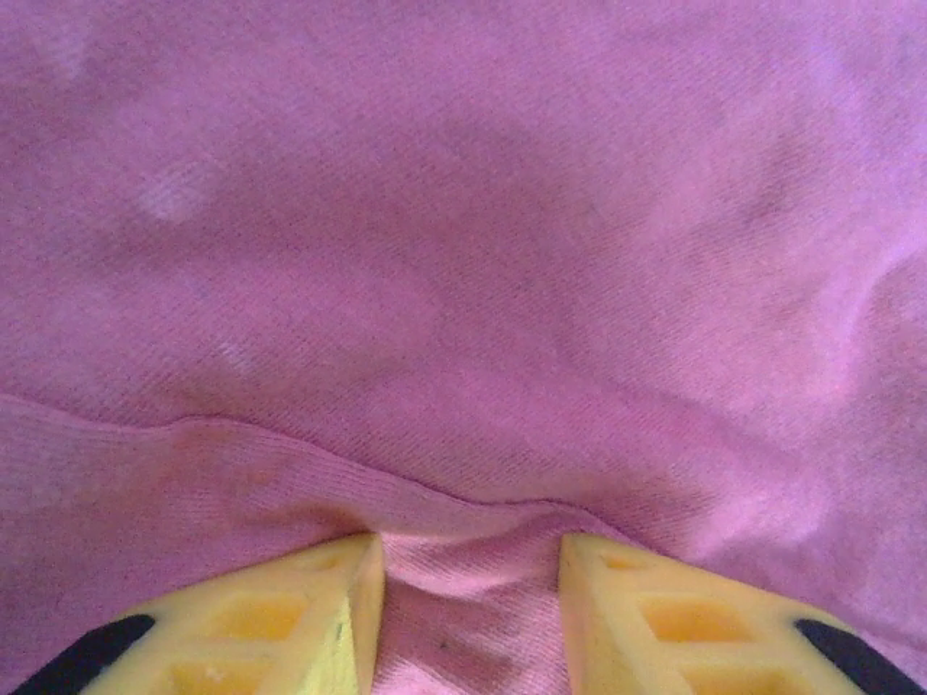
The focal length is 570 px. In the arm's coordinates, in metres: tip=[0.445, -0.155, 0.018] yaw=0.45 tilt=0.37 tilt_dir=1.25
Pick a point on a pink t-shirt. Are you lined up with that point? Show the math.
Pink t-shirt: pixel (478, 261)
Going straight down, the gripper lands at: (470, 524)
Offset right in the picture ≈ 0.001 m
Offset up in the picture ≈ 0.044 m
Picture right, in the arm's axes = (cos(yaw), sin(yaw)) = (cos(0.45), sin(0.45)) = (0.900, 0.435)
Picture up, in the arm's axes = (-sin(yaw), cos(yaw)) = (-0.435, 0.900)
Move = offset right · picture right + offset up · picture up = 0.001 · (0.900, 0.435) + 0.044 · (-0.435, 0.900) = (-0.018, 0.040) m
Target = tip + move = (0.445, -0.155) + (-0.018, 0.040) = (0.427, -0.115) m
Distance to move = √((-0.018)² + 0.040²) = 0.044 m
Lined up (within 0.02 m)? 0.044 ≥ 0.02, so no
